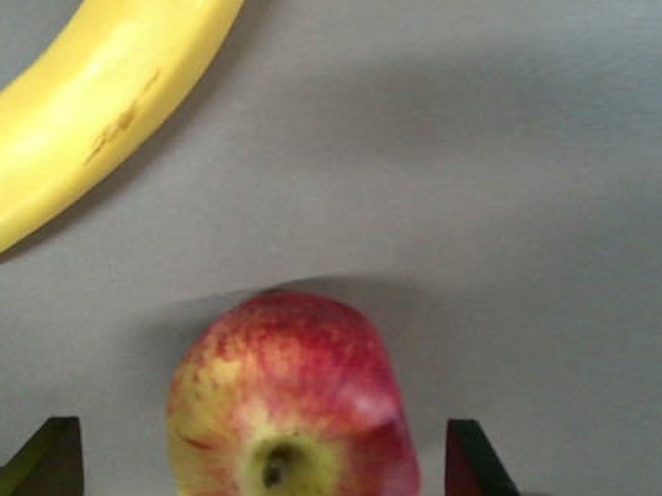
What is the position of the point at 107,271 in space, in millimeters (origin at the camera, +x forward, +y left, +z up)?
(208, 76, -8)

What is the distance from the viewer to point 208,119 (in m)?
0.20

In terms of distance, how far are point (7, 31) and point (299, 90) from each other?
0.317ft

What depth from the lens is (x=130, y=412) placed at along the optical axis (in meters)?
0.22

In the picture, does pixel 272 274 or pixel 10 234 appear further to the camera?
pixel 272 274

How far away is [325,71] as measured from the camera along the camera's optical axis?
19.6 cm

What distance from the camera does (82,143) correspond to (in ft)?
0.53

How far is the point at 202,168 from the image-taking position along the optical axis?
201 mm

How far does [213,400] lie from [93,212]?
85 millimetres

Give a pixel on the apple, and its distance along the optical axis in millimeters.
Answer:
(291, 432), 153 millimeters

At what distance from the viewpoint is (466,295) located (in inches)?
8.31

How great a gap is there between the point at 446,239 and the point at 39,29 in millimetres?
149

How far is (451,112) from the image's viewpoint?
0.653 feet

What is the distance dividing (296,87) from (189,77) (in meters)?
0.04

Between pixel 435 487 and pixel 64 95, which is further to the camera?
pixel 435 487

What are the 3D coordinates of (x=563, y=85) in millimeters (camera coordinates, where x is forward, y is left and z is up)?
(198, -74, 52)

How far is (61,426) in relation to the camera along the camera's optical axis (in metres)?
0.14

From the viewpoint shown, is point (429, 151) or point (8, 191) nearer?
point (8, 191)
